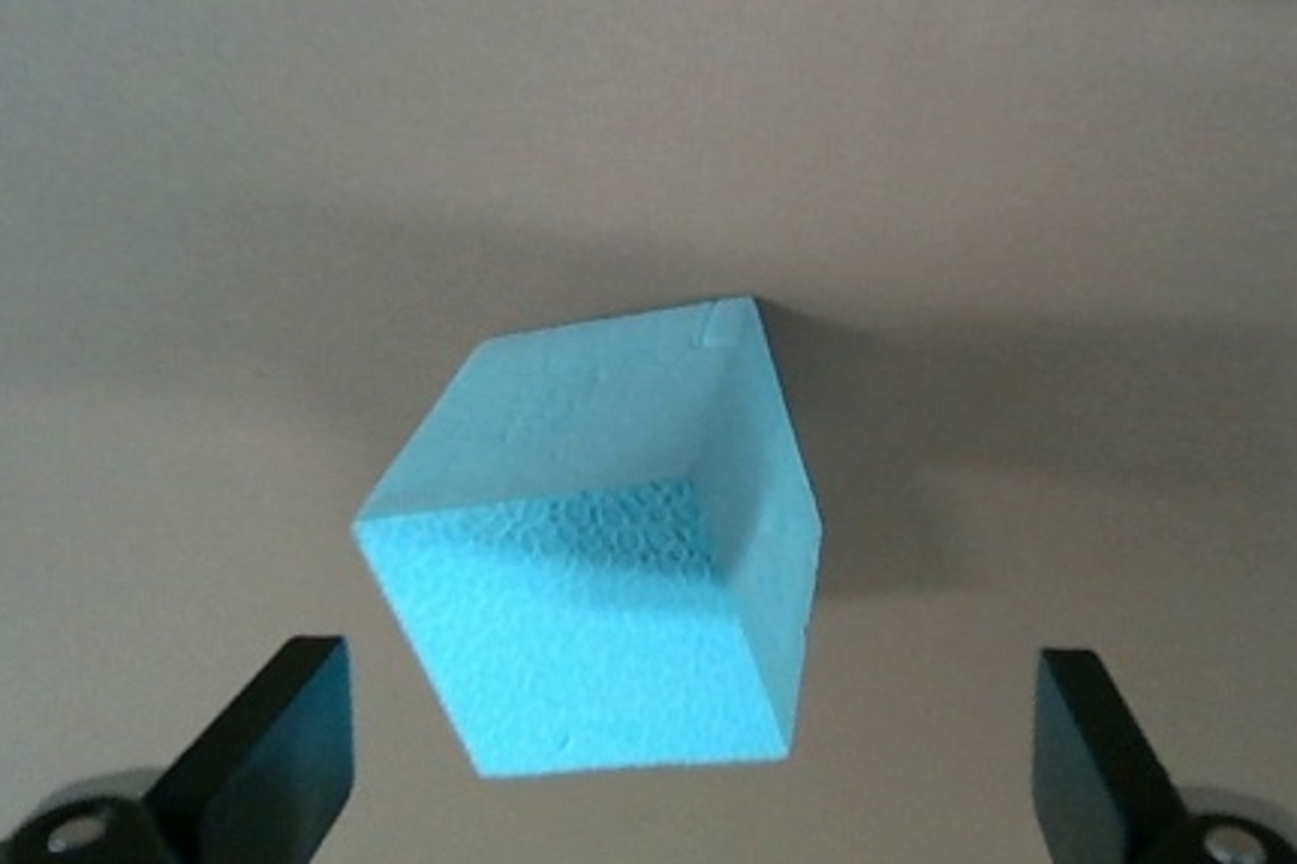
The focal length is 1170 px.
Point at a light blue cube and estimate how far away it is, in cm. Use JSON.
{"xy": [606, 567], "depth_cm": 18.4}
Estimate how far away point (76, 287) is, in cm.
24.6
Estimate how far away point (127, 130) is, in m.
0.228
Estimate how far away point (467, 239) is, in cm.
23.1
